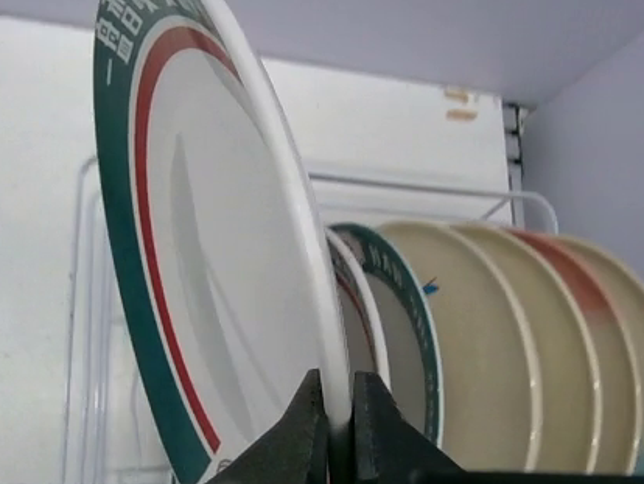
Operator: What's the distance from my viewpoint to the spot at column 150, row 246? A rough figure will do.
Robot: 0.25 metres.
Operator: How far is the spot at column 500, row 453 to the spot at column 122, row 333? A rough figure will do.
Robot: 0.26 metres.
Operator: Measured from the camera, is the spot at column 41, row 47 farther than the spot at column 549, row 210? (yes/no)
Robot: No.
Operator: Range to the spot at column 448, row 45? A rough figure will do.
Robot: 0.51 metres.
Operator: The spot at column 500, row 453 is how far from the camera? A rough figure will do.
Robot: 0.29 metres.
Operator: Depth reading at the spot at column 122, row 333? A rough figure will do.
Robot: 0.42 metres.
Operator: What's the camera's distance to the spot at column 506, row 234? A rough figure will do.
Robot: 0.35 metres.
